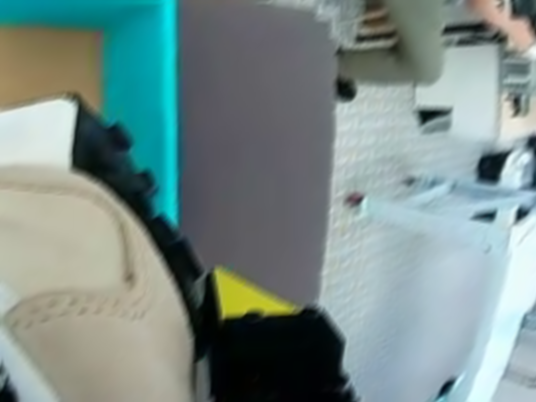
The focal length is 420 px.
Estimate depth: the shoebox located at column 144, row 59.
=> 264 mm
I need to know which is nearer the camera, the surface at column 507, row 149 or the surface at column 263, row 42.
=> the surface at column 263, row 42
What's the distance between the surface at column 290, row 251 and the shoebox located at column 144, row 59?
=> 357 mm
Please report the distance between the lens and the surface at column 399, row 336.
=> 2544 mm
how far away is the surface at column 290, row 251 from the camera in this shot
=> 559 mm
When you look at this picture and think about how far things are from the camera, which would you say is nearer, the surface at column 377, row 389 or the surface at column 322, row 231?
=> the surface at column 322, row 231
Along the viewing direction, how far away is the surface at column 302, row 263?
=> 581 mm
